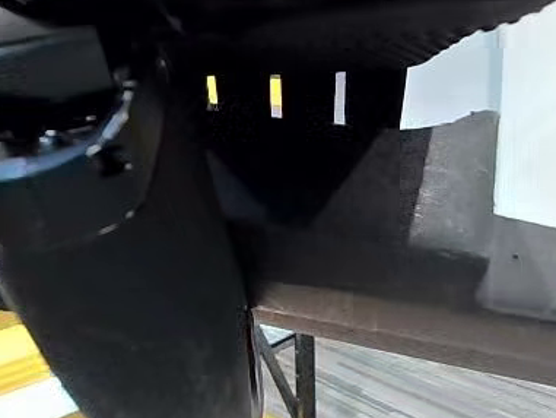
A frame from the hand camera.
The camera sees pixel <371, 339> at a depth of 8.9 centimetres.
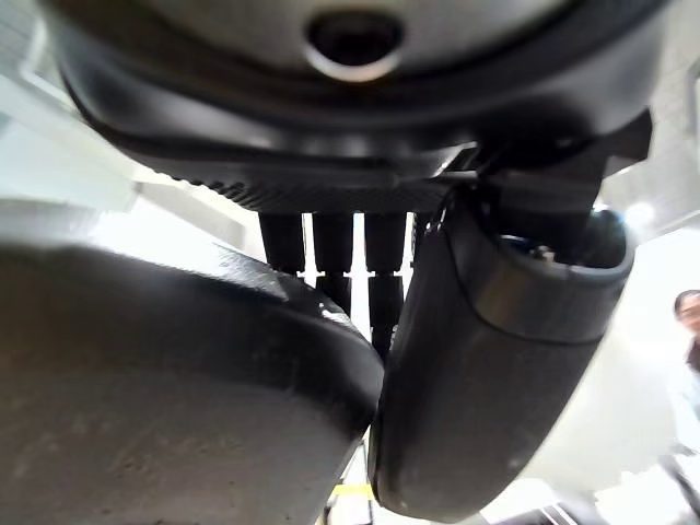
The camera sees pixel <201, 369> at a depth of 6.4 centimetres.
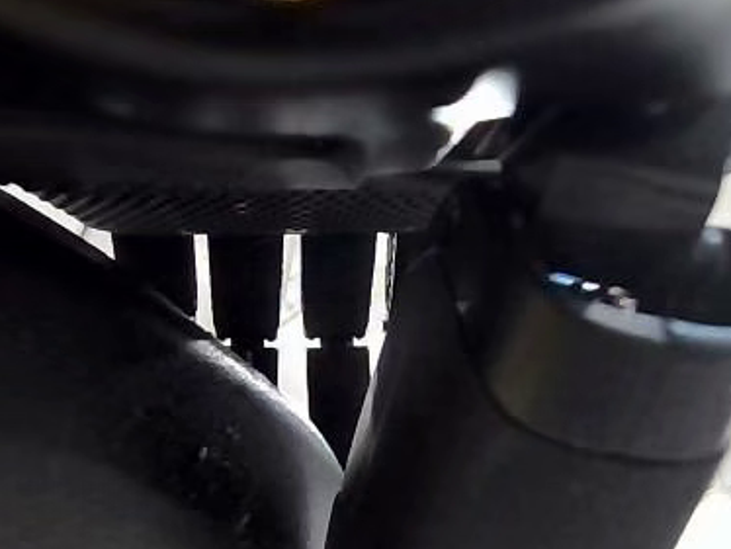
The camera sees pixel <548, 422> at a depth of 6.1 centimetres.
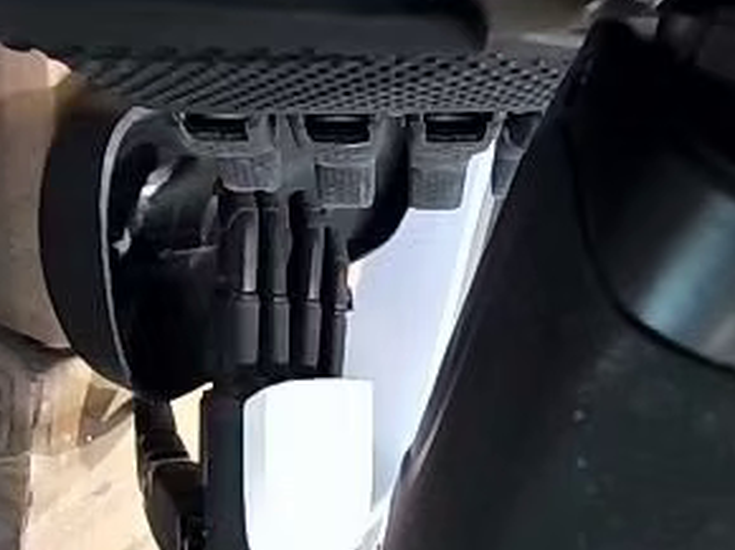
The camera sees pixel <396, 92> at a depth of 8.4 centimetres.
